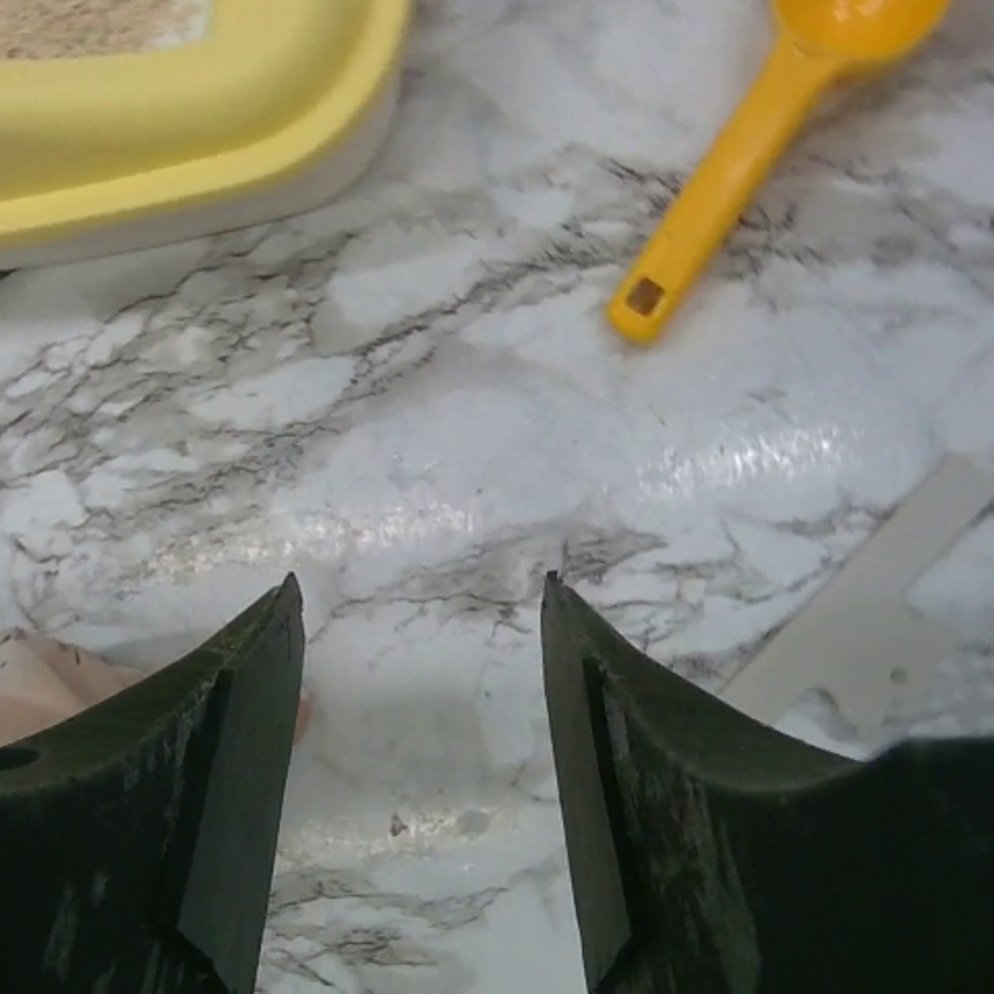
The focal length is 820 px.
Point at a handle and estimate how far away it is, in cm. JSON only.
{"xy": [792, 81], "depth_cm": 27.6}
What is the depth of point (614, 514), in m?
0.315
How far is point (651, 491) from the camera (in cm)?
31.3
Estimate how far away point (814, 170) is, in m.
0.311
